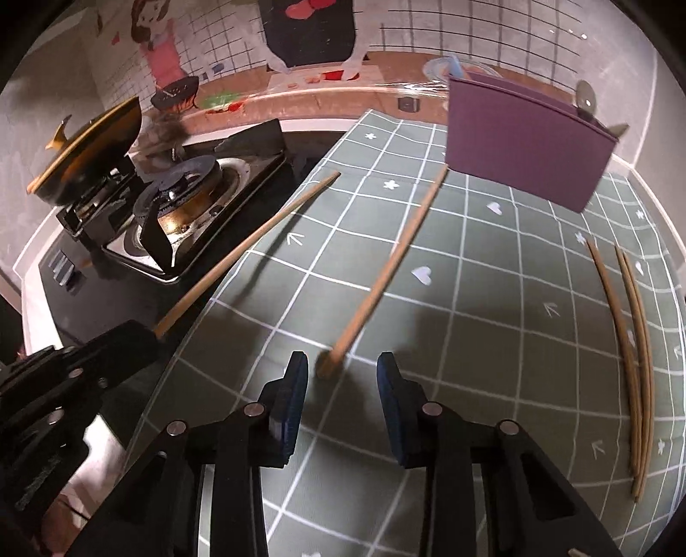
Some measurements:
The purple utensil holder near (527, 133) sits 16.6 centimetres from the camera.
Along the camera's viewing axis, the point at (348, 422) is 12.2 centimetres out.
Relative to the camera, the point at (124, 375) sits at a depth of 8.4 centimetres.
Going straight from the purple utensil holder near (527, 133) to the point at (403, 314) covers 21.0 centimetres.
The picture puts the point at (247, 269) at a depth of 18.1 centimetres.
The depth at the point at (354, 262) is 18.3 centimetres.
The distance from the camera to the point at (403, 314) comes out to 15.5 centimetres.
